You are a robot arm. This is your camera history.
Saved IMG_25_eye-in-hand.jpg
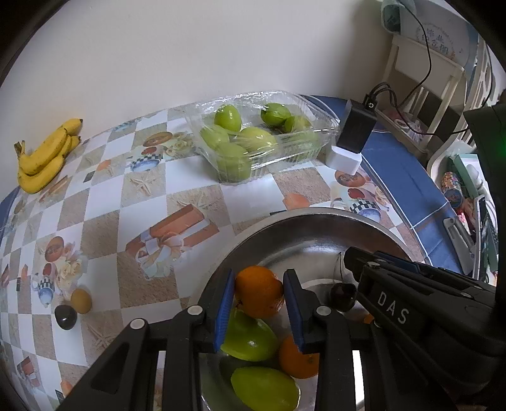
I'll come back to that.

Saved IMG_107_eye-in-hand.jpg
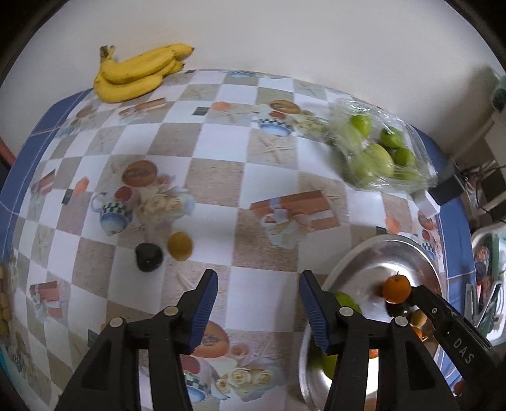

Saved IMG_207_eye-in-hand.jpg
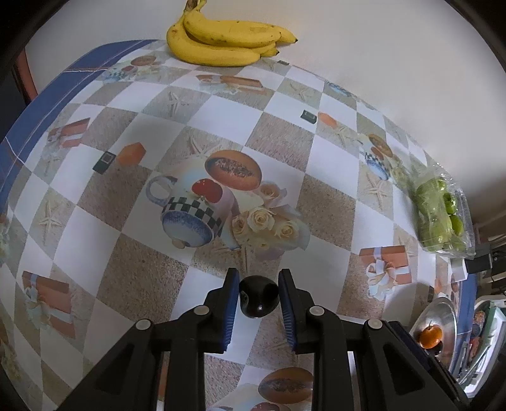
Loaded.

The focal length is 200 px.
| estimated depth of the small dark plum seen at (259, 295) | 11.2 cm |
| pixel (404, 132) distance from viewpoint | 28.5 cm |
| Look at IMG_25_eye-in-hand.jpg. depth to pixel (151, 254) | 17.3 cm |
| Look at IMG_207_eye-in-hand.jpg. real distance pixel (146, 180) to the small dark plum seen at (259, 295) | 13.2 cm |
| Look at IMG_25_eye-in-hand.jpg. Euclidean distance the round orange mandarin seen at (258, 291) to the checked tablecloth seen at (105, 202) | 23.2 cm |
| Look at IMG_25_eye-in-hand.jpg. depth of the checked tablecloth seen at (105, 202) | 19.9 cm |
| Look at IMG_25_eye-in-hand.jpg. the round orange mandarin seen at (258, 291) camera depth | 10.7 cm |
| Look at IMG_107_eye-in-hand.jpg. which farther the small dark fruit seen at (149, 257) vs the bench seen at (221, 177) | the bench |
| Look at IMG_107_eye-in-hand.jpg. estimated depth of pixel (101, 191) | 18.9 cm |
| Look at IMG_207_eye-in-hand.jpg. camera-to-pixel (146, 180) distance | 14.8 cm |
